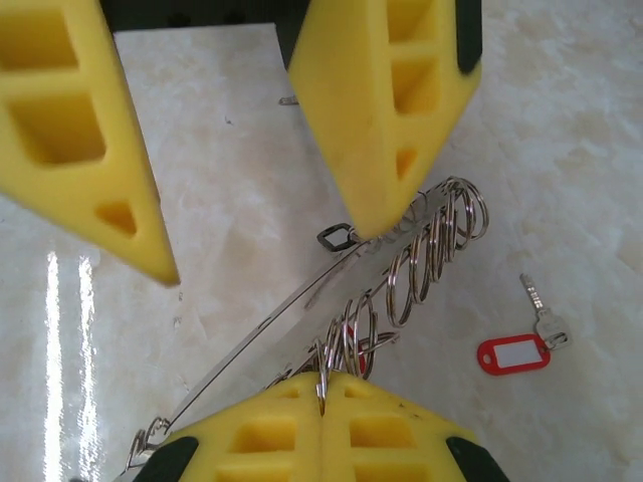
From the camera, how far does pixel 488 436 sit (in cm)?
22.8

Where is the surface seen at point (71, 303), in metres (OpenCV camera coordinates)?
(-0.142, 0.033, 0.223)

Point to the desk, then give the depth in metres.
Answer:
(573, 132), 0.350 metres

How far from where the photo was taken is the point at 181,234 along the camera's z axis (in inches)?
9.88

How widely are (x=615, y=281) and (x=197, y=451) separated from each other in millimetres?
328

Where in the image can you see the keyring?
(427, 256)

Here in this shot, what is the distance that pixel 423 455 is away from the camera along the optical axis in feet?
0.19

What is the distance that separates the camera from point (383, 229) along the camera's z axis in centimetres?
8.2

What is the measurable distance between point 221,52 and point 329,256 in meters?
0.20

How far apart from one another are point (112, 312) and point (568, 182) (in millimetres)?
350

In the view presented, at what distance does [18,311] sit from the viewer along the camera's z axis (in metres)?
0.22

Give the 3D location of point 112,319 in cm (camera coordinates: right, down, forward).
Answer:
(-11.9, 4.2, 22.2)

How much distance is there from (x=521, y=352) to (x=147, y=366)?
0.741ft

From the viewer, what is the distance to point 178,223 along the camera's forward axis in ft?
0.83

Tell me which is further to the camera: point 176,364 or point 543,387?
point 543,387

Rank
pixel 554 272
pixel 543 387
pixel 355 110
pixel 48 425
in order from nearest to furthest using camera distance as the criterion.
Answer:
1. pixel 355 110
2. pixel 48 425
3. pixel 543 387
4. pixel 554 272

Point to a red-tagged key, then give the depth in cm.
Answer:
(514,351), 25.0 cm

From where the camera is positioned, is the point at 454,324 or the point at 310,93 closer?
the point at 310,93

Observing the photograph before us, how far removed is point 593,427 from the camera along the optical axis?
239 mm

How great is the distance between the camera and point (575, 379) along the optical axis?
0.25 metres
